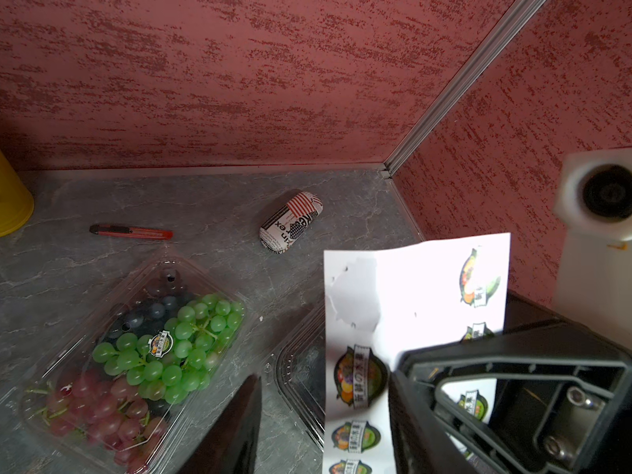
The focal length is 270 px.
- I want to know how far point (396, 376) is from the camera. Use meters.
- The depth is 0.088 meters.
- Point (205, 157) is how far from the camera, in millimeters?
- Approximately 530 millimeters.
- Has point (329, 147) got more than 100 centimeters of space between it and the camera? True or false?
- false
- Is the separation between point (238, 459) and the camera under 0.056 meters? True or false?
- false
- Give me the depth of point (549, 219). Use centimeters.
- That's 53.0 centimeters.
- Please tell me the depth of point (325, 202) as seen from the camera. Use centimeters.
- Close to 61.3 centimeters.
